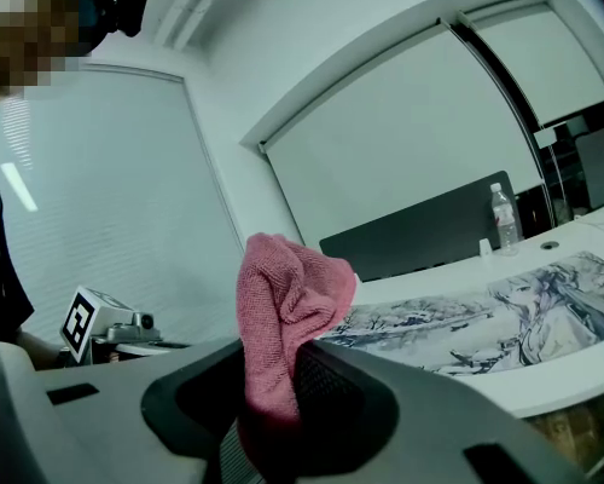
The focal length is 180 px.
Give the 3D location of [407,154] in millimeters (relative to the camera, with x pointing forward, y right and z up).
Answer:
(757, 493, 396)

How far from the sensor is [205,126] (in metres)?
0.852

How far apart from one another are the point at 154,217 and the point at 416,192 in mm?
1119

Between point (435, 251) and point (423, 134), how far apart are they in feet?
1.677

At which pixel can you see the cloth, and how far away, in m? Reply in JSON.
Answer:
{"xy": [283, 293], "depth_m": 0.093}

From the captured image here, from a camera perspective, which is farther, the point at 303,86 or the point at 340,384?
the point at 303,86

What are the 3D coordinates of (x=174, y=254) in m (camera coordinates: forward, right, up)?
(0.592, -0.482, -0.048)

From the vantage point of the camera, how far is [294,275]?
9.5 centimetres

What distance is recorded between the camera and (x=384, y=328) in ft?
1.455

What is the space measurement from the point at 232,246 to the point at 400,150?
904 millimetres

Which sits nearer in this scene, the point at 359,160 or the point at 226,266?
the point at 226,266

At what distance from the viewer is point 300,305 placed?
94 mm

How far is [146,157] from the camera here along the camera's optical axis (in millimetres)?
582

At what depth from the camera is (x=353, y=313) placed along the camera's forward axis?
589mm

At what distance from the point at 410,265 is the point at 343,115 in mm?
786

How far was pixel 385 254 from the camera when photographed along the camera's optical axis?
0.732 m

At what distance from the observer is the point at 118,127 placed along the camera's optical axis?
488 mm

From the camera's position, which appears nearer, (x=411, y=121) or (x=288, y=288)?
(x=288, y=288)
